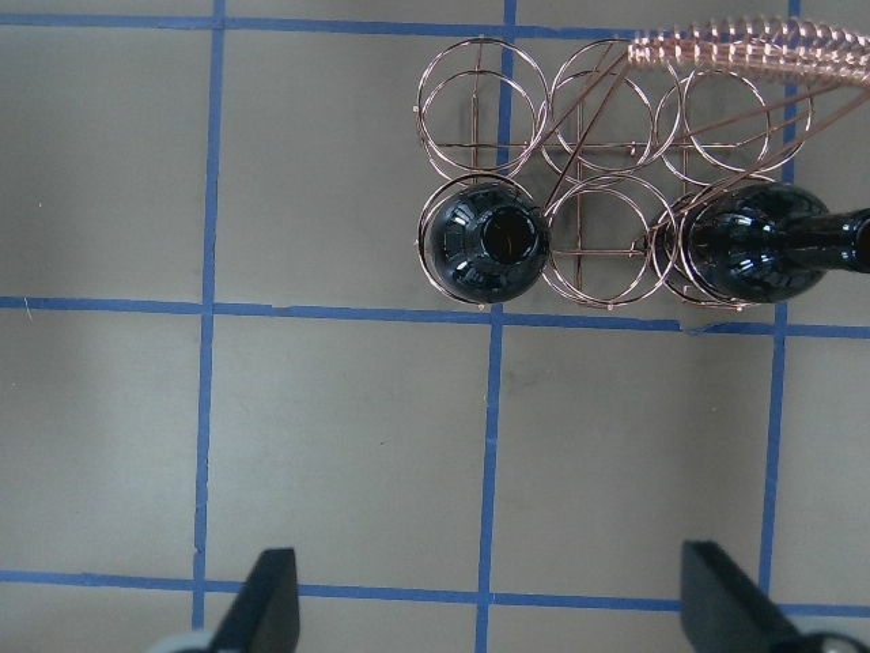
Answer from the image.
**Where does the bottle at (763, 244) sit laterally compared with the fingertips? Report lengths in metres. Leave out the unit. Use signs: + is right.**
0.167

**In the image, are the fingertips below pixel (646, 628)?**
no

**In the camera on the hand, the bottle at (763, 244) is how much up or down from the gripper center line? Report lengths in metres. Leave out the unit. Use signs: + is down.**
-0.087

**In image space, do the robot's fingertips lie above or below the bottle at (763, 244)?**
below

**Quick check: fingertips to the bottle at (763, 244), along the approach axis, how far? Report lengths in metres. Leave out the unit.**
0.195

